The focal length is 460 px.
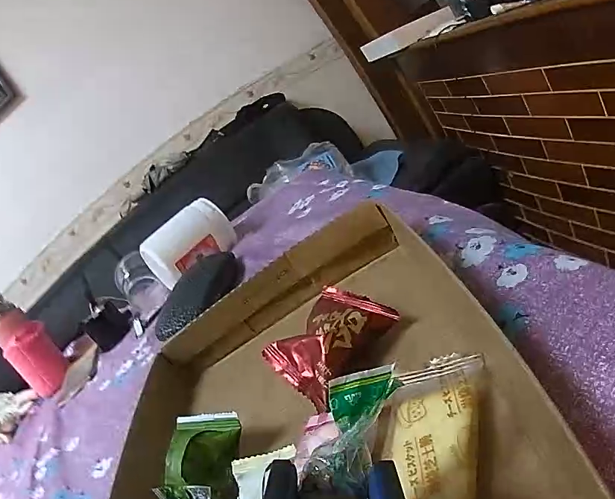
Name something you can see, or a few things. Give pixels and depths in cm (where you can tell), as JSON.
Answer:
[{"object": "pale yellow biscuit pack", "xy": [434, 450], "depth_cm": 15.1}, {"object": "clear-and-green crinkled candy wrapper", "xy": [341, 474]}]

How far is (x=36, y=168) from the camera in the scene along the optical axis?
5.318ft

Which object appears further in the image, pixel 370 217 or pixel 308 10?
pixel 308 10

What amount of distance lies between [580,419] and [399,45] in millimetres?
1201

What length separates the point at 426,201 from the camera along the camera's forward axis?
387 millimetres

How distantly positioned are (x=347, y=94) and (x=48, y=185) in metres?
1.257

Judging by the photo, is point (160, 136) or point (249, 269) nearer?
point (249, 269)

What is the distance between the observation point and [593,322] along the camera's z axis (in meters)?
0.164

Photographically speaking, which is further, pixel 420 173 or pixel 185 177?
pixel 185 177

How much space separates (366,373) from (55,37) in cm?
199.3

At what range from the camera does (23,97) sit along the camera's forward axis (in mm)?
1545

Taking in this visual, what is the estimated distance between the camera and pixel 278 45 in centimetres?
177.9

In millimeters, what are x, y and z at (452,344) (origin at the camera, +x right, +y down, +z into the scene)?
(70, 44, 209)

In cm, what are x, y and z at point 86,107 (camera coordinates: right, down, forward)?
(-87.1, -61.0, 163.1)

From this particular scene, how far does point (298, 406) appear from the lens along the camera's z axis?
23.7 cm

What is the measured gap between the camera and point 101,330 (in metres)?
0.613

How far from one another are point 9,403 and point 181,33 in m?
1.519

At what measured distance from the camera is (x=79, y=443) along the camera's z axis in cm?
39.4
